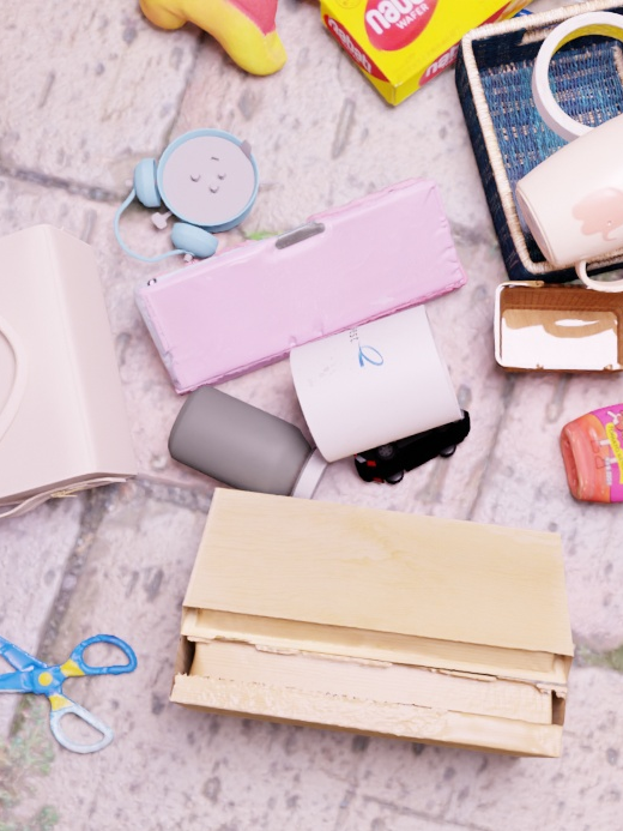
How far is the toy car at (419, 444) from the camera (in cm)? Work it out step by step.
Endpoints: (357, 473), (470, 426)
Physical size ~ 9.0 cm
Size in the image = sqrt((470 - 357)**2 + (473 - 426)**2) = 122 px
Focal length ~ 1100 px
Distance from the camera = focal length * physical size / size in the image = 1100 * 9.0 / 122 = 81.1 cm
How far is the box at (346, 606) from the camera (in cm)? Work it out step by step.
Endpoints: (183, 598), (573, 652)
Physical size ~ 26.4 cm
Size in the image = sqrt((573 - 183)**2 + (652 - 598)**2) = 394 px
Distance from the camera = focal length * physical size / size in the image = 1100 * 26.4 / 394 = 73.7 cm
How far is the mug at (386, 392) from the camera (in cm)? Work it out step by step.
Endpoints: (302, 414), (446, 364)
Physical size ~ 10.8 cm
Size in the image = sqrt((446 - 302)**2 + (414 - 364)**2) = 152 px
Distance from the camera = focal length * physical size / size in the image = 1100 * 10.8 / 152 = 78.2 cm
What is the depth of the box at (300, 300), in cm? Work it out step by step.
Endpoints: (153, 342), (449, 228)
Physical size ~ 23.0 cm
Size in the image = sqrt((449 - 153)**2 + (342 - 228)**2) = 317 px
Distance from the camera = focal length * physical size / size in the image = 1100 * 23.0 / 317 = 79.8 cm
